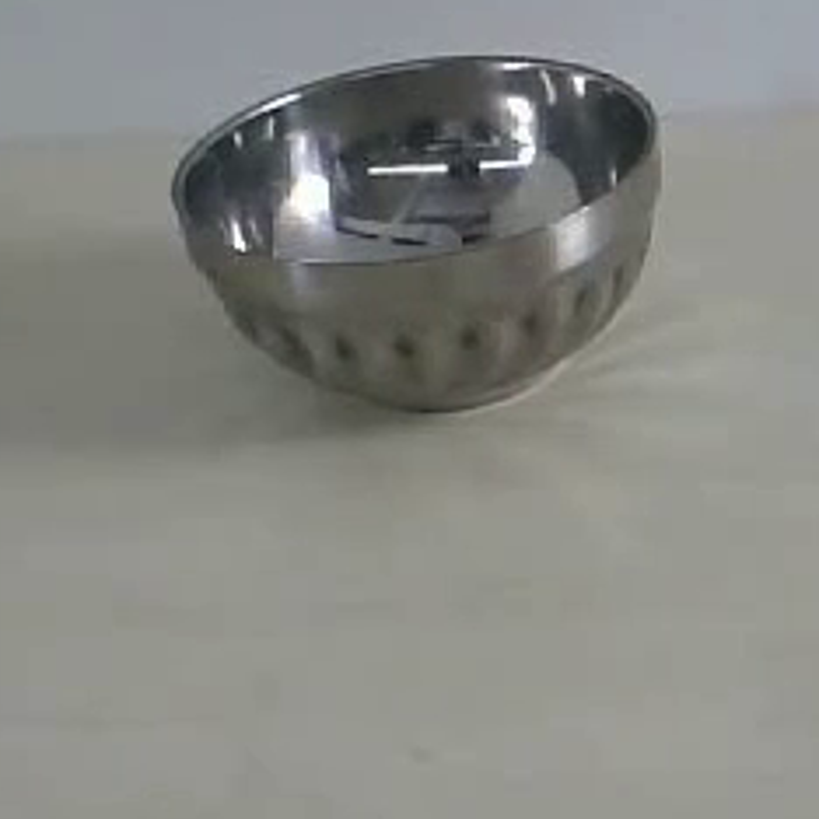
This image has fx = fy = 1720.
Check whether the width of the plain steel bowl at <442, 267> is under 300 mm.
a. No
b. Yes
b
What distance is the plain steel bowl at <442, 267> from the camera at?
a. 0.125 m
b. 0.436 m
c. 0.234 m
b
